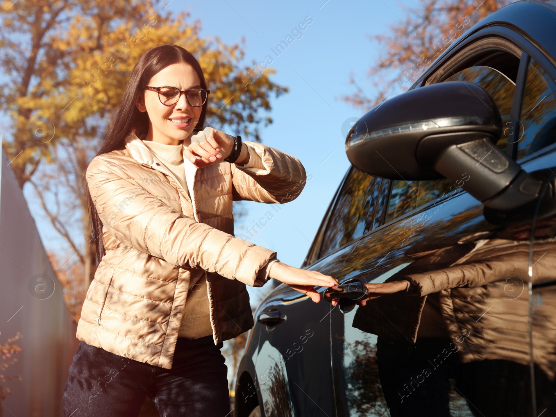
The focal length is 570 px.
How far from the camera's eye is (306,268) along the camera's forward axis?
2.87m

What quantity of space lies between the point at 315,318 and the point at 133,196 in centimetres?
73

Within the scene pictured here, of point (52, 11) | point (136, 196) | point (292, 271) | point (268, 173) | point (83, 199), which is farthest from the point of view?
point (83, 199)

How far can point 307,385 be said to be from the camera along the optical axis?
1.89m

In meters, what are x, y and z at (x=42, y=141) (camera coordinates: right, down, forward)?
(-4.45, -1.26, 10.80)

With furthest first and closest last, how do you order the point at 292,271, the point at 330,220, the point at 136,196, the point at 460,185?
the point at 330,220 > the point at 136,196 > the point at 292,271 > the point at 460,185

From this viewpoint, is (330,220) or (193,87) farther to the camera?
(330,220)

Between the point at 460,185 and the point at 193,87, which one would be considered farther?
the point at 193,87

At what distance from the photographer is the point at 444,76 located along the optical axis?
203cm

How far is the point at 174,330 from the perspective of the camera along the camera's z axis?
76.9 inches

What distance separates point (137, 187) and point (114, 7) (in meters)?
9.95

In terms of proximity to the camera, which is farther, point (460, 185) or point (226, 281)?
point (226, 281)

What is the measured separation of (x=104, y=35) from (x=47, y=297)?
502 centimetres

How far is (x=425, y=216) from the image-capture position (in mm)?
1541

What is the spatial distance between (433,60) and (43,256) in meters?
10.7

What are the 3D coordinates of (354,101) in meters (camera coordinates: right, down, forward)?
(1.74, -2.44, 13.08)

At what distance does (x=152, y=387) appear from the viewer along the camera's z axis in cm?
204

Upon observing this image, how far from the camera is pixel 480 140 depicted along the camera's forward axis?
1.08m

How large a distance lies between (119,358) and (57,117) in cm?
943

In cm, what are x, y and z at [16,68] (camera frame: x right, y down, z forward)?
(-512, -273, 1118)

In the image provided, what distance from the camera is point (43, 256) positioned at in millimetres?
11423

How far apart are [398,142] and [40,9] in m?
11.4

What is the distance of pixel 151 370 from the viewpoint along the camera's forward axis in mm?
1982
